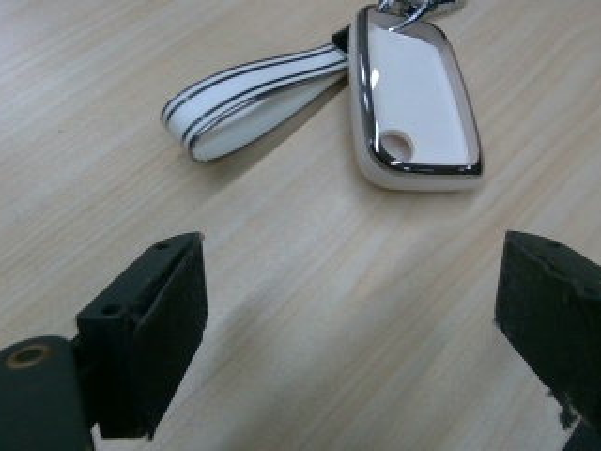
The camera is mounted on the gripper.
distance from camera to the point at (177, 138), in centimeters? 13.0 cm, roughly.
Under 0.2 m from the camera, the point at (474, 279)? yes
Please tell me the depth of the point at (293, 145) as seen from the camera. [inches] It's roughly 5.7 in from the lens.
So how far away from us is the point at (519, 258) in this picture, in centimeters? I'd estimate 8.5 cm.
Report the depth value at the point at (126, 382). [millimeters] 65 mm or so.
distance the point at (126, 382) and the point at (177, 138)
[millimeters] It's about 84 mm.
